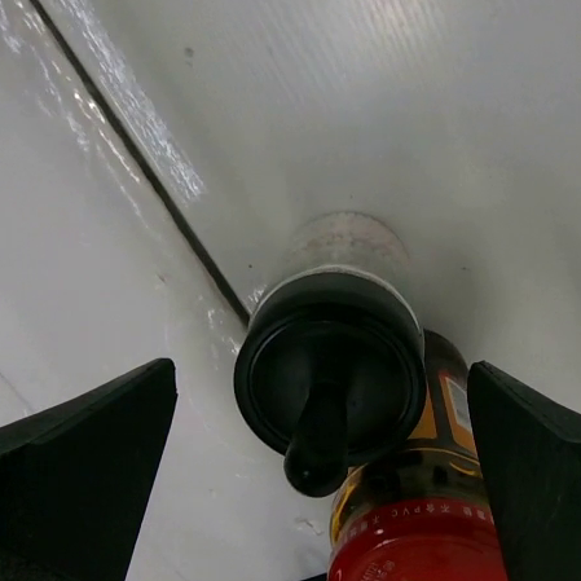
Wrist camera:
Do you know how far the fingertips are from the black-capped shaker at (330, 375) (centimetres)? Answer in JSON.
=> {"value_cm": 0.6}
